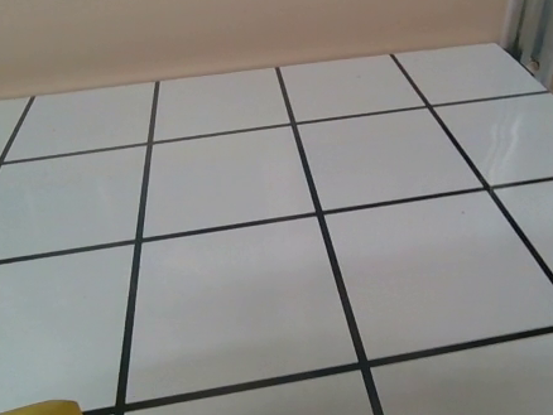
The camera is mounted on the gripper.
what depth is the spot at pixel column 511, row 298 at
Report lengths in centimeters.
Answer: Roughly 22.2 centimeters.
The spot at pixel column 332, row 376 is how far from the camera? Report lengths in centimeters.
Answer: Roughly 20.0 centimeters.
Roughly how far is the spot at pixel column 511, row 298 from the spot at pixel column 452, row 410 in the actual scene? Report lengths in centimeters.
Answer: Roughly 6.7 centimeters.
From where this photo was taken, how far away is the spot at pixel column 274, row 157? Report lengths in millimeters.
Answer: Roughly 328 millimeters.
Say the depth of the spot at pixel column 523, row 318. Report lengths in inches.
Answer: Roughly 8.4 inches.
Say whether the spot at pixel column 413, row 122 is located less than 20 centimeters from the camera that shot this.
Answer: No.
